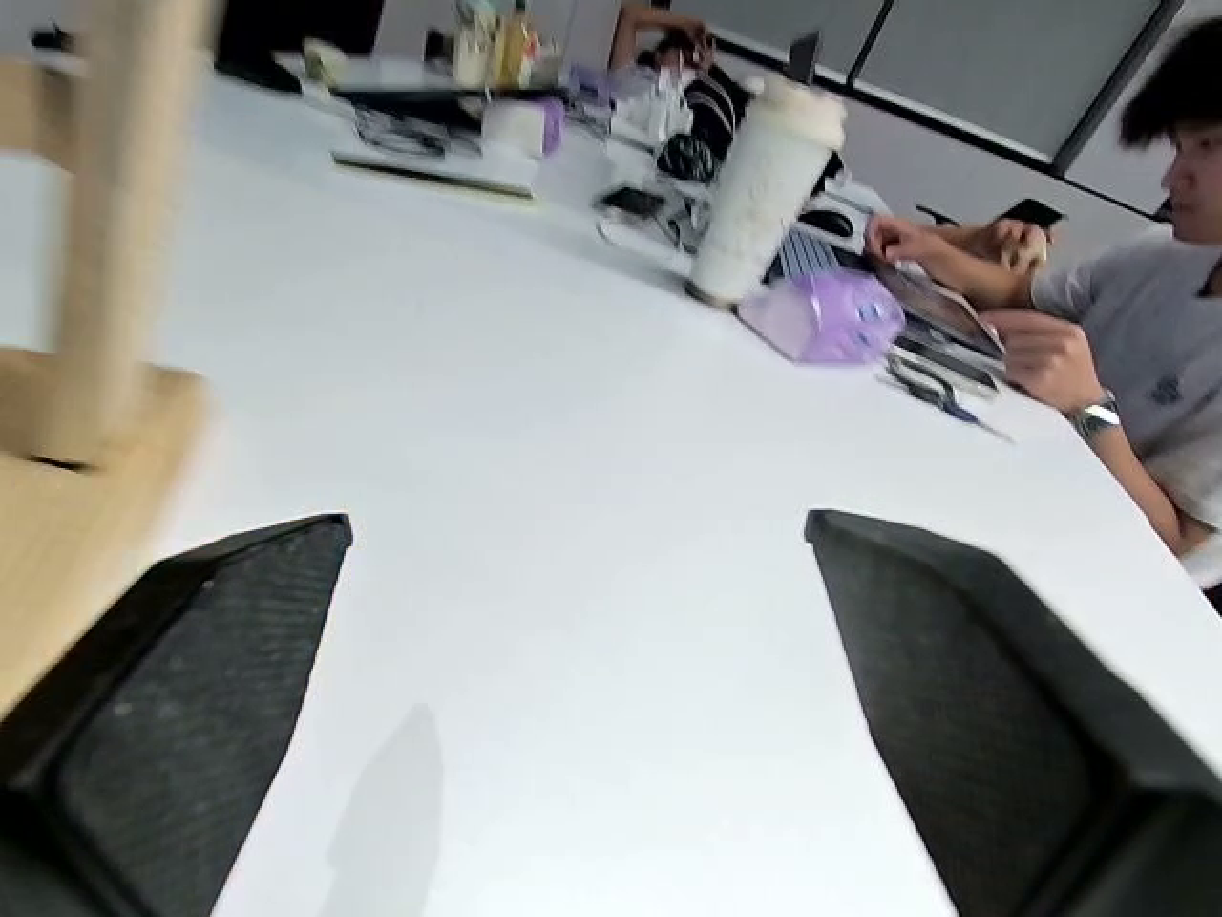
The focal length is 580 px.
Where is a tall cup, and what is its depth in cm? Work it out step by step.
Location: (764, 182)
Edge pixels: (718, 175), (799, 213)
Size in pixels = √((799 - 718)² + (213 - 175)²) = 89 px
True size ≈ 7.8 cm
Depth = focal length × true size / size in pixels = 580 × 7.8 / 89 = 50.8 cm
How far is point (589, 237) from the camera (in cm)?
59.6
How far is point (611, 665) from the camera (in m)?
0.228
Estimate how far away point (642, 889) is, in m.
0.174
